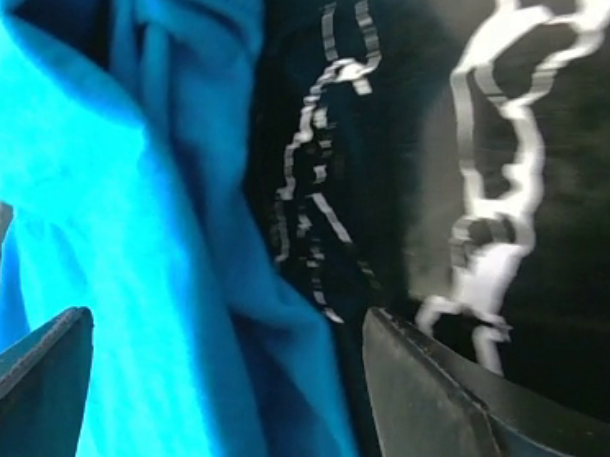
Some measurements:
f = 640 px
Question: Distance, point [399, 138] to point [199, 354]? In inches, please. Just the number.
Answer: 2.7

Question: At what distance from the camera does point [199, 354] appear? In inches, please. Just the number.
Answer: 5.9

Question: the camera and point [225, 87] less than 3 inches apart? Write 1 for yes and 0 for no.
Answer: 0

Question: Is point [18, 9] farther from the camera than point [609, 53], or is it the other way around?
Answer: point [18, 9]

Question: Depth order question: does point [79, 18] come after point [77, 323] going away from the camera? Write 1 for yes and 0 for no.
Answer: 1

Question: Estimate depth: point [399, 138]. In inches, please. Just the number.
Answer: 5.7

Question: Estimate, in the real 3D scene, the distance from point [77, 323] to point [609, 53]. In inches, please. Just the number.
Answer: 4.3

